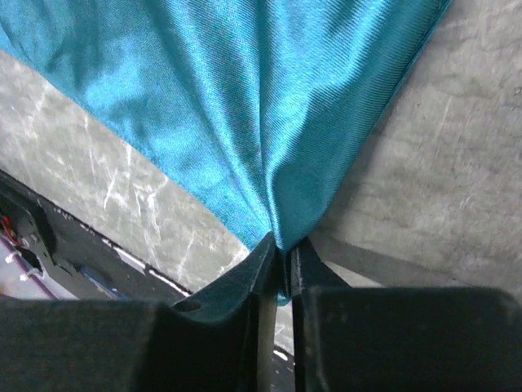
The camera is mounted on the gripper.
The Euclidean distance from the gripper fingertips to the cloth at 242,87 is 6.3 centimeters.
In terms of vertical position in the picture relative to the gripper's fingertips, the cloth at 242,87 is further up.
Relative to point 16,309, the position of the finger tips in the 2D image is higher.
